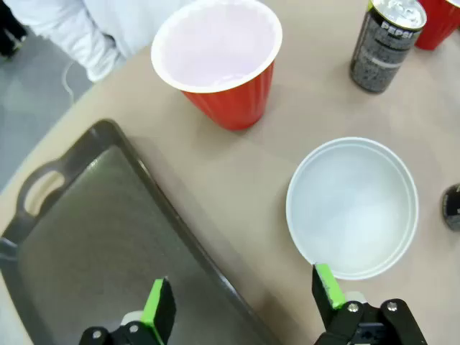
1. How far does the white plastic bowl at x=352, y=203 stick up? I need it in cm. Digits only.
4.6
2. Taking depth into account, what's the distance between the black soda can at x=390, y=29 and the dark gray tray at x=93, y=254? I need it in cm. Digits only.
35.9
